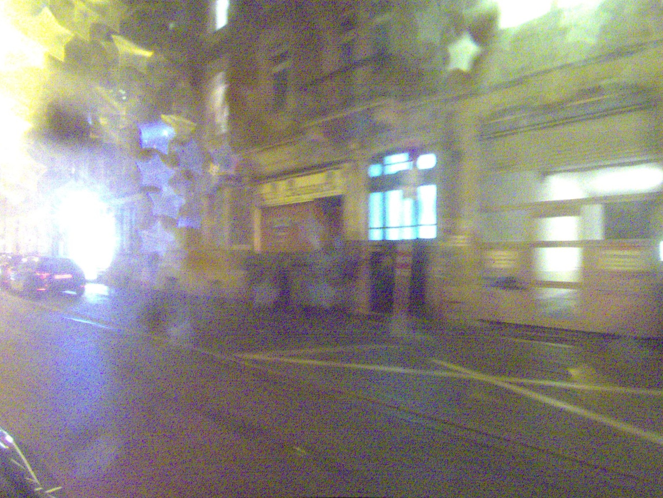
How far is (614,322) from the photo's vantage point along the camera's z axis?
20.7 feet

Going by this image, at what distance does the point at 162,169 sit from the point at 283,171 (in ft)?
20.5

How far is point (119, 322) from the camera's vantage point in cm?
954

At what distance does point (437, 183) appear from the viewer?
6629mm

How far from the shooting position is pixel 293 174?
11.3m

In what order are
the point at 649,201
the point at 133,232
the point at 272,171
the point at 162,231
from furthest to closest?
1. the point at 133,232
2. the point at 162,231
3. the point at 272,171
4. the point at 649,201

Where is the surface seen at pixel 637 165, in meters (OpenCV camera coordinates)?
(4.70, -1.25, 6.17)

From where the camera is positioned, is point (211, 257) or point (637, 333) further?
point (211, 257)

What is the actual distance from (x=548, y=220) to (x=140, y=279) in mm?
15862

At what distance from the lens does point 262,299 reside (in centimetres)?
1054

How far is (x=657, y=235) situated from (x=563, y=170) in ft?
5.57

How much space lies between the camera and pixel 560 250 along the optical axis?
6.92m

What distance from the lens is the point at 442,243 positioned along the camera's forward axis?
8113 mm

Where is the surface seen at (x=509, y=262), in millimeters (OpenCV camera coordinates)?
(3296, 235, 7514)

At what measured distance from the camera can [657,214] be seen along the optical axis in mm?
6001

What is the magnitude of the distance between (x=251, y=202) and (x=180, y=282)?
4.84 metres

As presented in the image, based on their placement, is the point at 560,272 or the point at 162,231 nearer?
the point at 560,272

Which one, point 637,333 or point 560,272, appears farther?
point 560,272

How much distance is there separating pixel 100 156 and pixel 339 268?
18625mm

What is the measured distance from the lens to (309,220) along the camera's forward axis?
1091 centimetres

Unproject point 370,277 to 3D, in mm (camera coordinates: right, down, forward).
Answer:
(918, 654, 9743)

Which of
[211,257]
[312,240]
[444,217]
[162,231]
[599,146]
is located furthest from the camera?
[162,231]

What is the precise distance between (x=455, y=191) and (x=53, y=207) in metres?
26.1
